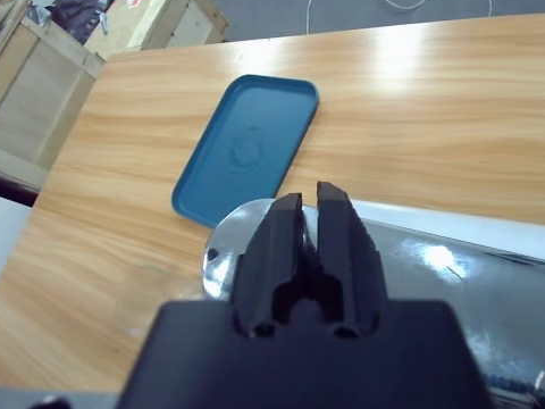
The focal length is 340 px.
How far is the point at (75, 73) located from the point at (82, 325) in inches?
45.8
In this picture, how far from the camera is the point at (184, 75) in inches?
23.6
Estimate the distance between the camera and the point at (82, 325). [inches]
19.8
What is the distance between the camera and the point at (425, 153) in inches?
13.6
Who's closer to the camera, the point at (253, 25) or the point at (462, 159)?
point at (462, 159)
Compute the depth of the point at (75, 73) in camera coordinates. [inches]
53.1
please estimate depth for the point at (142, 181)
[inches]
21.8
